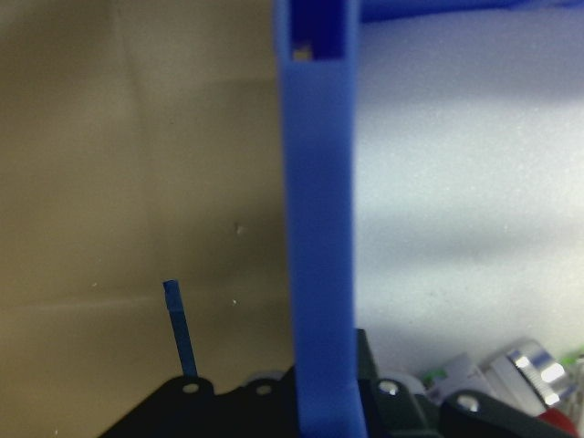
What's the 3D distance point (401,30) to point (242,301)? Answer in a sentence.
The real-world distance between point (401,30) and point (242,301) is approximately 7.3 in.

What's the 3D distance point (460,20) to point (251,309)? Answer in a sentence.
The real-world distance between point (460,20) and point (251,309) is approximately 8.1 in.

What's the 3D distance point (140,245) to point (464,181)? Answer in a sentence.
The real-world distance between point (140,245) and point (464,181) is approximately 7.7 in.

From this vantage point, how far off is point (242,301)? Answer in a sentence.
Along the camera's viewing axis, point (242,301) is 11.0 in out.

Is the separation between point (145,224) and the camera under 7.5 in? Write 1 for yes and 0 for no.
0

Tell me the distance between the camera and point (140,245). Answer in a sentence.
The image puts point (140,245) at a depth of 10.4 in.

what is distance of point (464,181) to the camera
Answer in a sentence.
In this image, the depth of point (464,181) is roughly 8.9 in.

